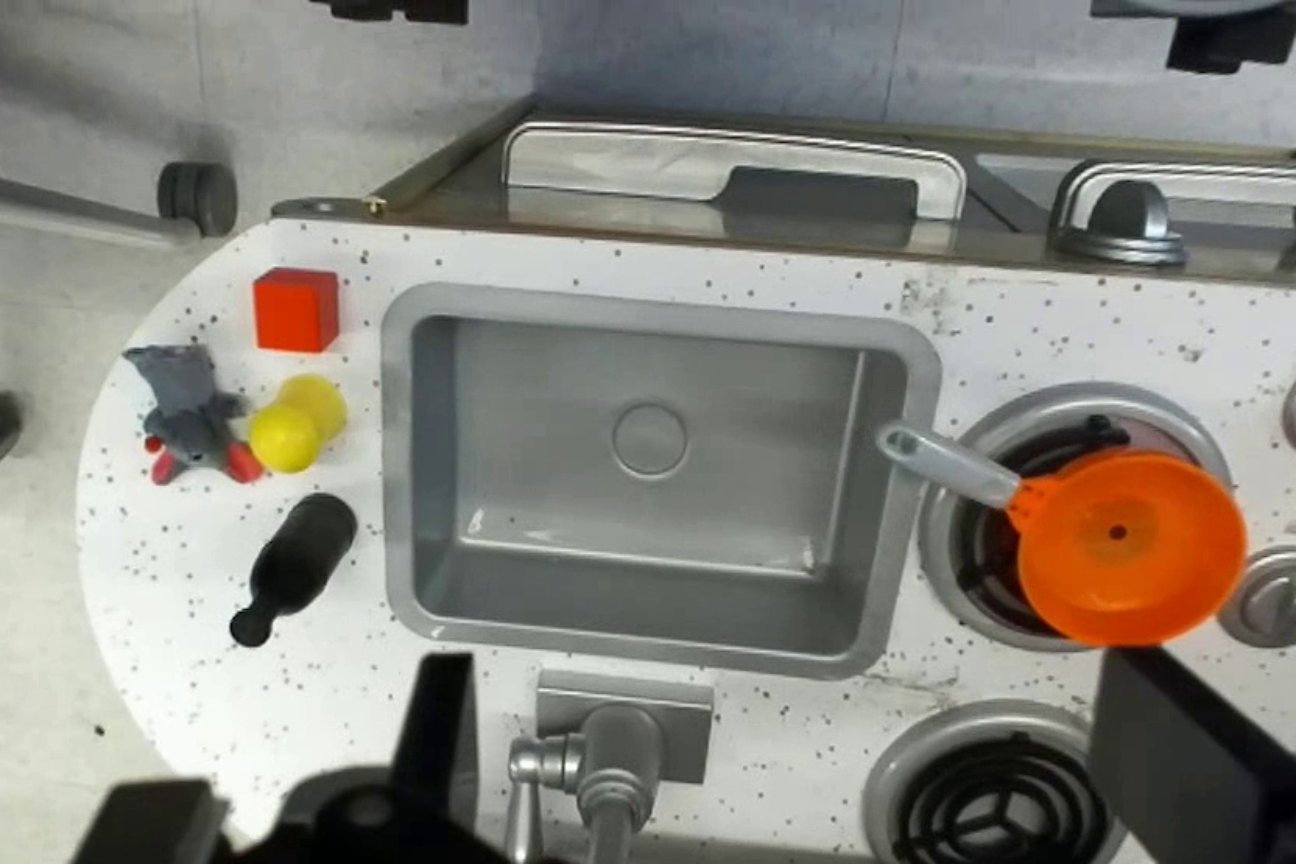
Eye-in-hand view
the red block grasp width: 3.5 cm
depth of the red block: 49.3 cm
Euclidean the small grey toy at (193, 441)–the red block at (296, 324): 7.7 cm
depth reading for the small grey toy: 52.1 cm
